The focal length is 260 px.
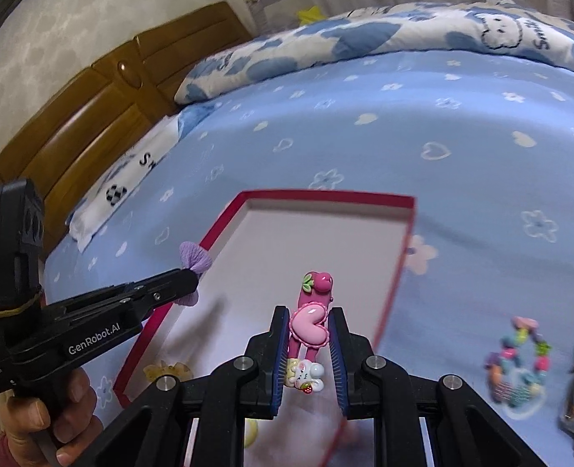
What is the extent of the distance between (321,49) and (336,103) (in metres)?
0.439

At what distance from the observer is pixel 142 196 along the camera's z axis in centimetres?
60.3

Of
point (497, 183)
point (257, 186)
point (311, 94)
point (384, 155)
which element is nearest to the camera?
point (497, 183)

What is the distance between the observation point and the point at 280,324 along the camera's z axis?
0.099m

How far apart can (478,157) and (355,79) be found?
1.354ft

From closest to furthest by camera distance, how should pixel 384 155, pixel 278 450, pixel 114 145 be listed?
pixel 278 450 → pixel 384 155 → pixel 114 145

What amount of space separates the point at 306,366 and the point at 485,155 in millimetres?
296

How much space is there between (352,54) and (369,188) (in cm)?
66.5

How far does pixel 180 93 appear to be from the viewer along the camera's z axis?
1.055 m

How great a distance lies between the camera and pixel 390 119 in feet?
1.127

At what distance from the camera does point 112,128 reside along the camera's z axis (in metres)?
0.904

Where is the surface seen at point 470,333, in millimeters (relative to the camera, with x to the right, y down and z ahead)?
(125, 67, 133)

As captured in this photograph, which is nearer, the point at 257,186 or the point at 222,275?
the point at 222,275

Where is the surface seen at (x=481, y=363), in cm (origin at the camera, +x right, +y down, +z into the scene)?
(12.7, 8.4, 11.6)

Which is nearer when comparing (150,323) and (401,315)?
(401,315)

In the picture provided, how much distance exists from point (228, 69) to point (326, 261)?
1.100 m

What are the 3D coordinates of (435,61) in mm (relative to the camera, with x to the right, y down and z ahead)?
(366, -451, 467)

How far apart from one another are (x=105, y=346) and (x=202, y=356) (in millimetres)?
132

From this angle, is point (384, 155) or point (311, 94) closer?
point (384, 155)

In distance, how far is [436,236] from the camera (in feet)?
0.640

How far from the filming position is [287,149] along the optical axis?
1.311ft

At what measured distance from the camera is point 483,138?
9.49 inches

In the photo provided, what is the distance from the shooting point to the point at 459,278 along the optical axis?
163 millimetres
